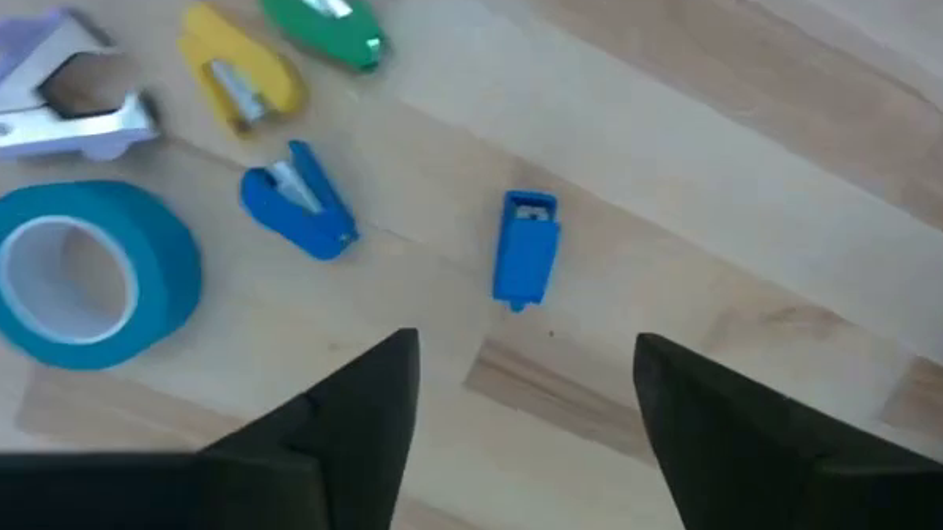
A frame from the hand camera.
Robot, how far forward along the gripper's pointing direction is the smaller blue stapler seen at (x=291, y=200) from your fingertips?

67 mm.

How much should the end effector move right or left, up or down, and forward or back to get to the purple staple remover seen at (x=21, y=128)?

157 mm left, 39 mm up and 71 mm forward.

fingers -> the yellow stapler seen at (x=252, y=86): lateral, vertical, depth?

82 mm left, 51 mm up and 72 mm forward.

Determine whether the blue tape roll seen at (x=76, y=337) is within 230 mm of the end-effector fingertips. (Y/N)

Y.

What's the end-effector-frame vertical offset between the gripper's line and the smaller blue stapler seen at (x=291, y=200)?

17 mm up.

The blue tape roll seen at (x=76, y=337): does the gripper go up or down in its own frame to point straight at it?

Down.

